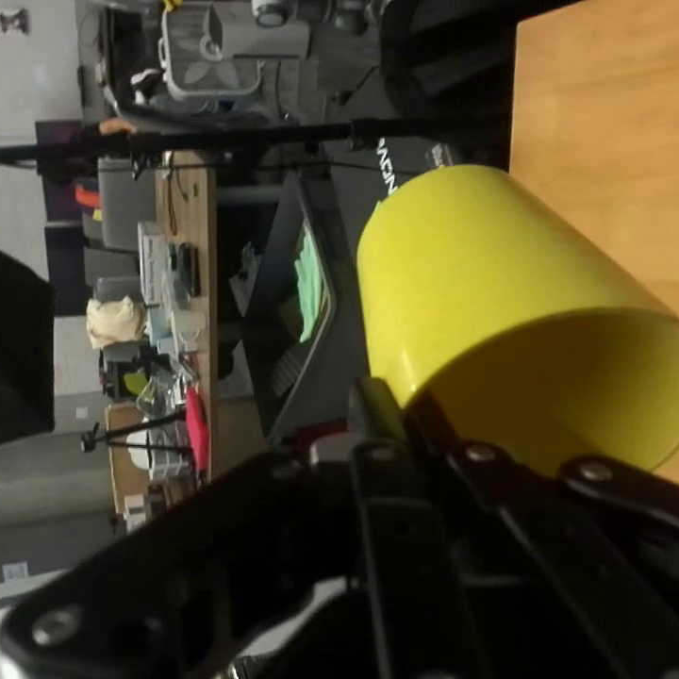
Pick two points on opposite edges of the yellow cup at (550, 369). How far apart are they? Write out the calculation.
Real size ~ 9.9 cm
Edge pixels: (370, 220), (661, 461)
Size in pixels = sqrt((661 - 370)**2 + (461 - 220)**2) = 378 px
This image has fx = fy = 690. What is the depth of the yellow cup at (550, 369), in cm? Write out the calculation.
Depth = focal length * real size / size in pixels = 690 * 9.9 / 378 = 18.1 cm
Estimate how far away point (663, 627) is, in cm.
7.6
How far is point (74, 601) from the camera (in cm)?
8.9
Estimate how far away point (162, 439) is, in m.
2.91
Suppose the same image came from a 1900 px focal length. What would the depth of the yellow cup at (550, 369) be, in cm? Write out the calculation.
Depth = focal length * real size / size in pixels = 1900 * 9.9 / 378 = 49.8 cm
